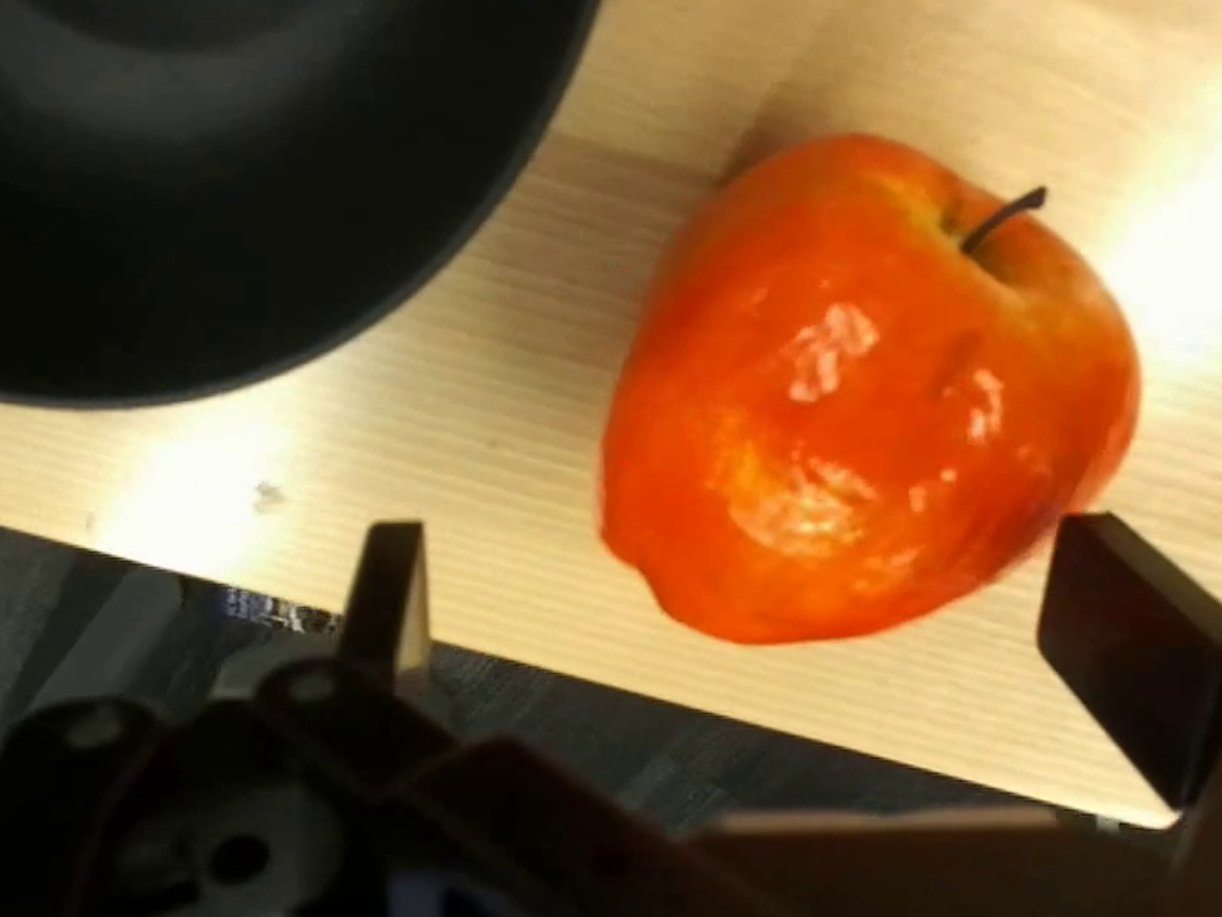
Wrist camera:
What's the grasp width for the apple?
Best guess: 3.2 inches.
